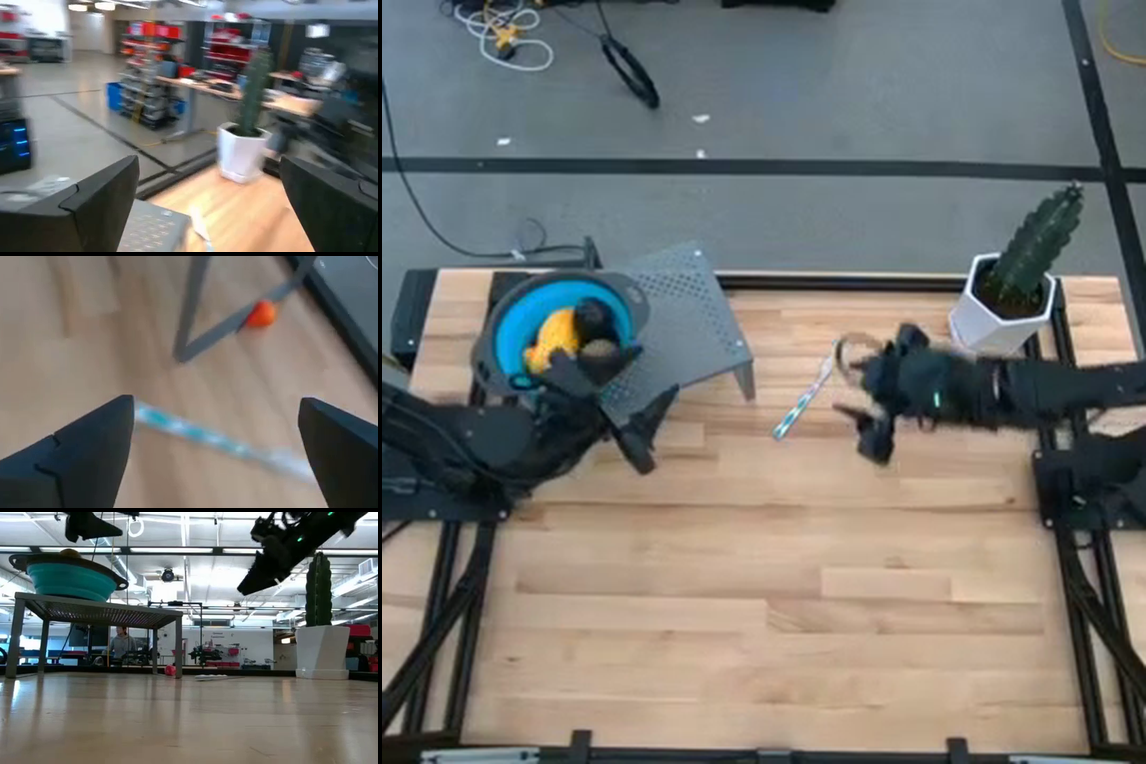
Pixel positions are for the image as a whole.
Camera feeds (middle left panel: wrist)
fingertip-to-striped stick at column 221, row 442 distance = 7.5 inches.
